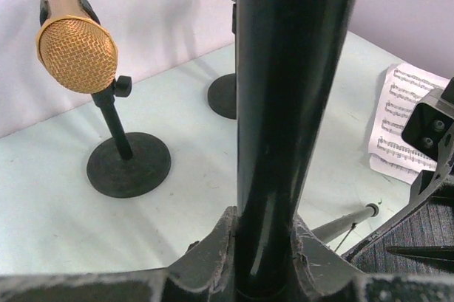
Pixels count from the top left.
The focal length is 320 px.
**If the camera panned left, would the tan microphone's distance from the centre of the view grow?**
no

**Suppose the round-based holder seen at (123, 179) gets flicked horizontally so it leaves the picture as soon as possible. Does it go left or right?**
left

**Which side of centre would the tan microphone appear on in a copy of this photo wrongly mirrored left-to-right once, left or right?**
right

